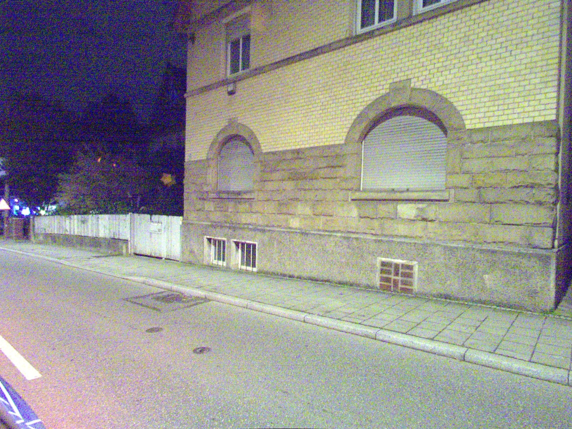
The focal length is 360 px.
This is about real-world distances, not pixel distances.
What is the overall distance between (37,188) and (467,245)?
1268 inches

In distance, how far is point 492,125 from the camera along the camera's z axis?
5.46m

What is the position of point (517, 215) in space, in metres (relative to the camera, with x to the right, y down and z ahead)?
(3.38, 0.01, 5.20)

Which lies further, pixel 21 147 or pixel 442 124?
pixel 21 147

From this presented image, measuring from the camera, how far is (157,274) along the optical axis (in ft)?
29.6

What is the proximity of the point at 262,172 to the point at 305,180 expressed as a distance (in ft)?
4.51

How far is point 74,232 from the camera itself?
56.3 ft

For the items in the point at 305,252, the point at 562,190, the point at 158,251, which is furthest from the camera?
the point at 158,251

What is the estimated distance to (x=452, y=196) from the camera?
19.0 ft

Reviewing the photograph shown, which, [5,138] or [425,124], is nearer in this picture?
[425,124]

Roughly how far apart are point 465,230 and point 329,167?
2.88m

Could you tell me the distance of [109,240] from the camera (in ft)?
47.3

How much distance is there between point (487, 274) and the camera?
17.8 feet

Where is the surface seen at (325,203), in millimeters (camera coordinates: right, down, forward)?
(827, -224, 7421)

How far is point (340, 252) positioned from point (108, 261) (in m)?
8.63

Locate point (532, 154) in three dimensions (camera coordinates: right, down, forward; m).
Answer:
(3.51, -0.83, 5.06)

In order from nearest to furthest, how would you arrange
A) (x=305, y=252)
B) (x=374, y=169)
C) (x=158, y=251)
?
(x=374, y=169) < (x=305, y=252) < (x=158, y=251)

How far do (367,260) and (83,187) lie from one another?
1489 centimetres

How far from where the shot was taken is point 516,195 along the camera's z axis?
521 centimetres

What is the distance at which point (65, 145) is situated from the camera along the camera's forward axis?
2838 centimetres

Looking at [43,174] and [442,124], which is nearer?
[442,124]

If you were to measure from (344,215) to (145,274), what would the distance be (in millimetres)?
5246

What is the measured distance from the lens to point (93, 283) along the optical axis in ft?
27.2
